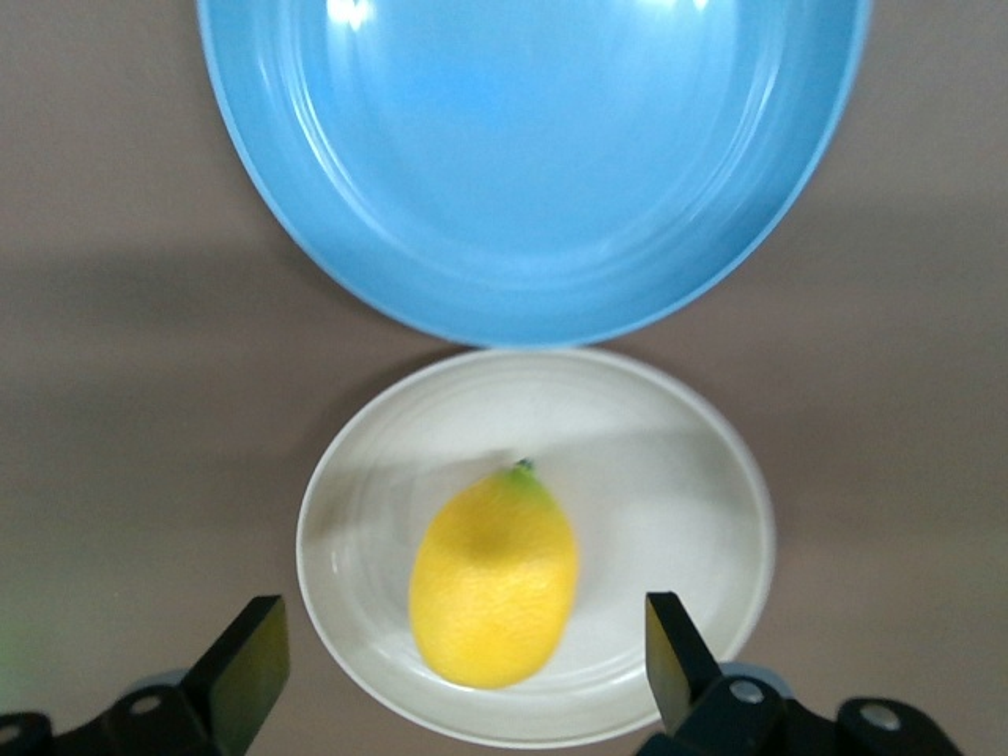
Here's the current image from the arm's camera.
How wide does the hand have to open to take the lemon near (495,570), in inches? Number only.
2.9
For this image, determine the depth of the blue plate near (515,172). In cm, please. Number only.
22.0
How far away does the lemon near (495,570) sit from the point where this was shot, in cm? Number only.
22.3
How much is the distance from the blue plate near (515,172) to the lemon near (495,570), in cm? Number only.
14.5
